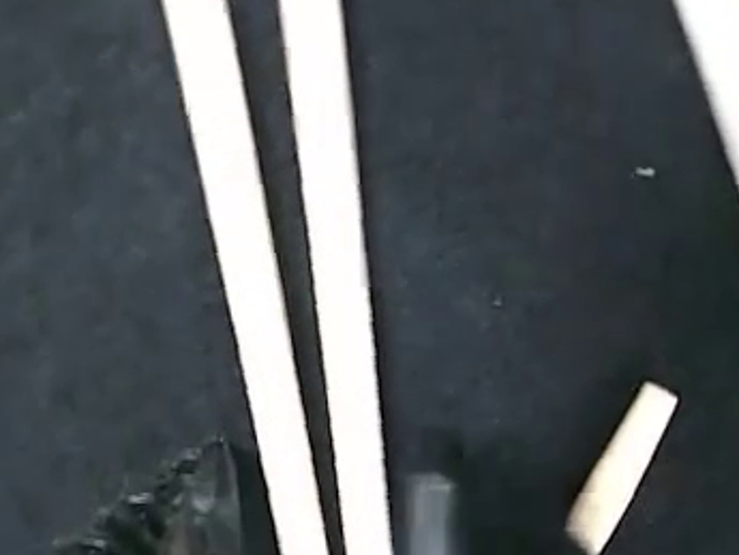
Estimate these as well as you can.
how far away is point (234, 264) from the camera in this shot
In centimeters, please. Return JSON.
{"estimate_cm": 11}
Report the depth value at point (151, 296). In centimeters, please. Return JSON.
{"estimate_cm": 11}
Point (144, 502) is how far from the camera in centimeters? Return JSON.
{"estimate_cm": 11}
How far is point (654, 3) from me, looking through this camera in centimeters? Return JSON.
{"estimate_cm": 11}
